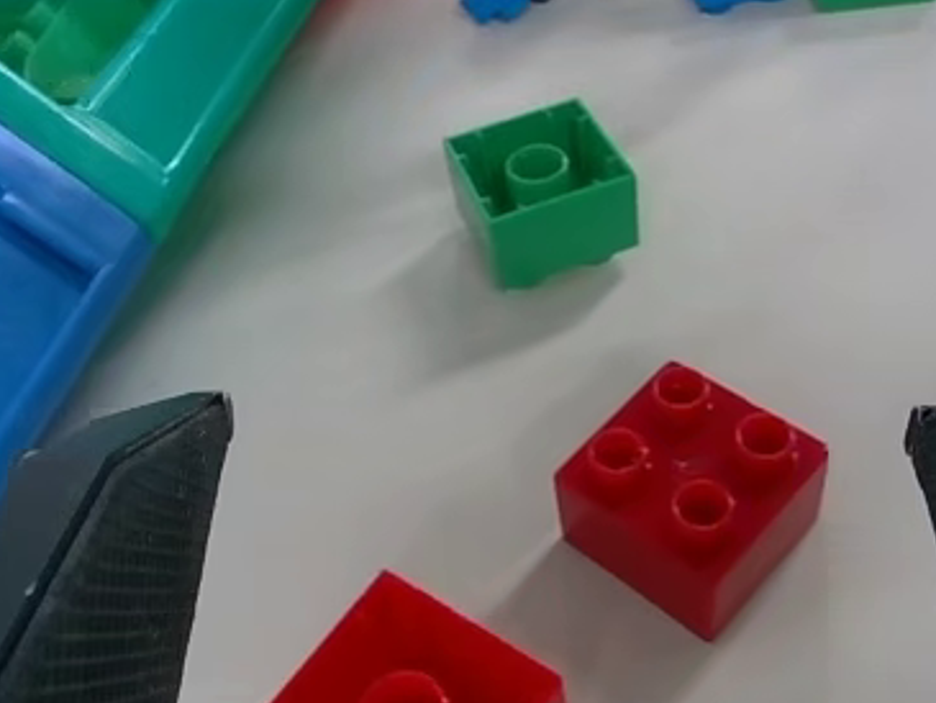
**Measure the width of the red block at [696, 488] from the image. Answer in centimeters. Number only.**
3.5

**Camera-to-red block at [696, 488] range (centimeters)? Number only.**
15.5

